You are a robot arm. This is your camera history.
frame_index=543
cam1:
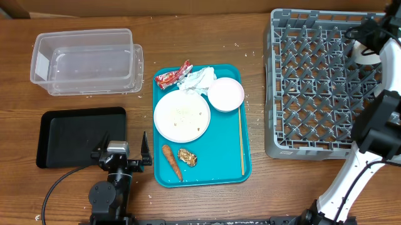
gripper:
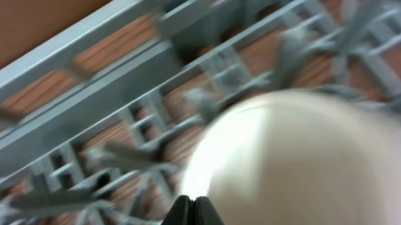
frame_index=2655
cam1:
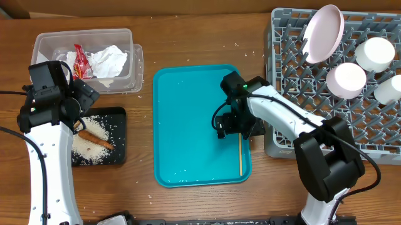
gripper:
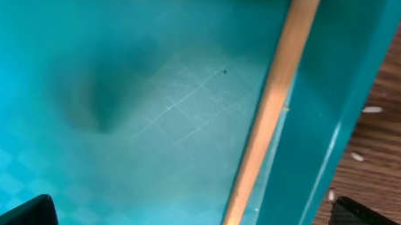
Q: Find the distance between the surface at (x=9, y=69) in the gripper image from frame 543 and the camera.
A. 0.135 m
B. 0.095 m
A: A
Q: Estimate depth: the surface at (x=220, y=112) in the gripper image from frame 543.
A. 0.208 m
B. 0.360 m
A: A
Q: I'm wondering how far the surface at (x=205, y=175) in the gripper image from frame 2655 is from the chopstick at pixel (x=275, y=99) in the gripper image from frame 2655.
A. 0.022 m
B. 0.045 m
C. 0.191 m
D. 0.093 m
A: B
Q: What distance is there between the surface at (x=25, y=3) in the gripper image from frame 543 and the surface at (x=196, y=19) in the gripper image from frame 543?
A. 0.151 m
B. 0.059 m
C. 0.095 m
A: A
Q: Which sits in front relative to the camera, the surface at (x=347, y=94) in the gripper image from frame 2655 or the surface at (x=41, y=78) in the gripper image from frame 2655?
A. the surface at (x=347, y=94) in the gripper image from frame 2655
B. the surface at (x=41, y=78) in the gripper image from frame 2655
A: A
